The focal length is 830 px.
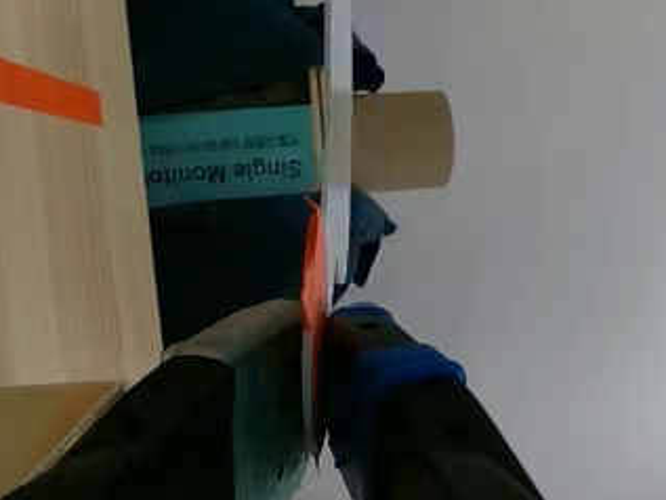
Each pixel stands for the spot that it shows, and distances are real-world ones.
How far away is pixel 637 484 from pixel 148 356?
1.726 meters

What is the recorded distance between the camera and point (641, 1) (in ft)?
3.320

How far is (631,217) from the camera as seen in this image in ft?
4.198

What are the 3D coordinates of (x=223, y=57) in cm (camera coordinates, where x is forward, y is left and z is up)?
(58.8, 7.5, 13.3)

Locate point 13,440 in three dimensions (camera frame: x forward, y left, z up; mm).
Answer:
(181, 69, -42)

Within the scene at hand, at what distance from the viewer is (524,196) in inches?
49.66

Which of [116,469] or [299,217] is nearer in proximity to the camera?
[116,469]

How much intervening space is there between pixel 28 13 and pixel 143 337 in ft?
0.641

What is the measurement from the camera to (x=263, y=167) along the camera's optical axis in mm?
611

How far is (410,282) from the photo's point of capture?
142.8 centimetres

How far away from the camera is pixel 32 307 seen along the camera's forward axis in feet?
1.244

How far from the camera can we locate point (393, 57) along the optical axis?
1092mm

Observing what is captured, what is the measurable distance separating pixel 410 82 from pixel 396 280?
0.413 metres

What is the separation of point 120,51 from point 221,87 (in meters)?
0.095

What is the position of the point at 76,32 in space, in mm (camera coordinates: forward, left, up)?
(456, 135, 115)

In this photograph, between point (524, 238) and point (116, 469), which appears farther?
point (524, 238)

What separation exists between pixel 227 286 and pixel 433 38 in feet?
1.938

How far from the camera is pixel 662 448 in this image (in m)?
1.798

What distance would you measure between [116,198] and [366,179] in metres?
0.216

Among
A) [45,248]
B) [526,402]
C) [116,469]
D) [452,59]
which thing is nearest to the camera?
[116,469]

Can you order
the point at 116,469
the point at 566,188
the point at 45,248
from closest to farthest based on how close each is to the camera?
the point at 116,469 < the point at 45,248 < the point at 566,188

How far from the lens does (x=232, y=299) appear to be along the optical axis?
60.4cm

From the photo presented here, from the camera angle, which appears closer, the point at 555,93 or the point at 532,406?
the point at 555,93
